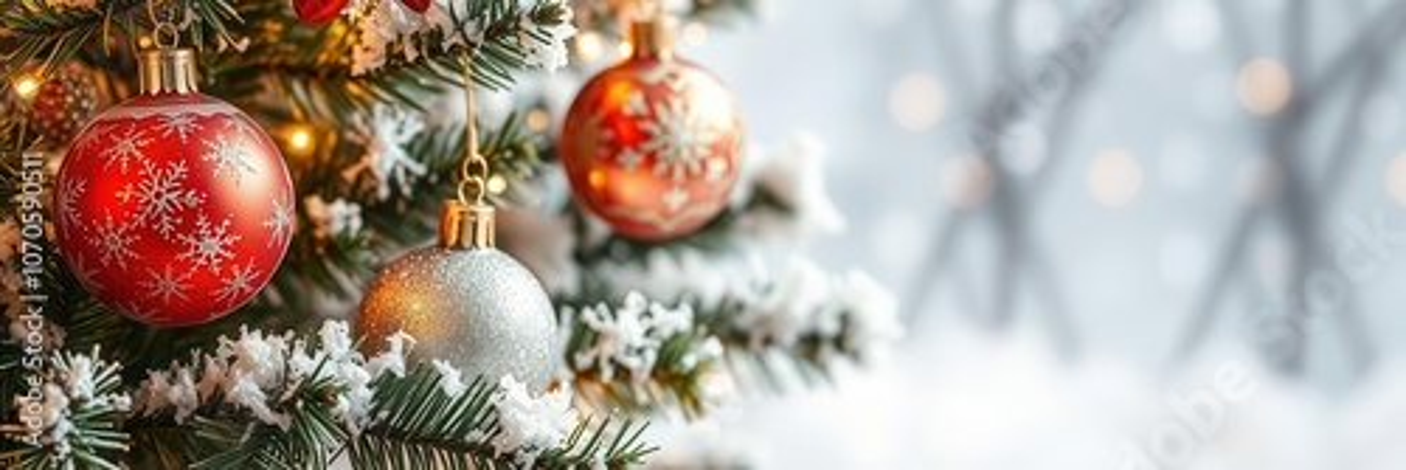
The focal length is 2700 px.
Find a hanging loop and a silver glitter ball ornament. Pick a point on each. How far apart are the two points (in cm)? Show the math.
Hanging loop: at (471, 159), depth ≈ 84.2 cm
Silver glitter ball ornament: at (465, 308), depth ≈ 80.6 cm
Gap in the image plane ≈ 4.6 cm
Depth gap = 84.2 − 80.6 = 3.6 cm
Total distance = √(gap in the image plane² + depth gap²) = √(4.6² + 3.6²) = 5.8 cm
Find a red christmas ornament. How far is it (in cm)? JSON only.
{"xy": [172, 201], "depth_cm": 75.7}
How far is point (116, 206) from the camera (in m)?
0.756
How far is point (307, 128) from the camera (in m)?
0.889
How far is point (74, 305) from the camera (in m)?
0.800
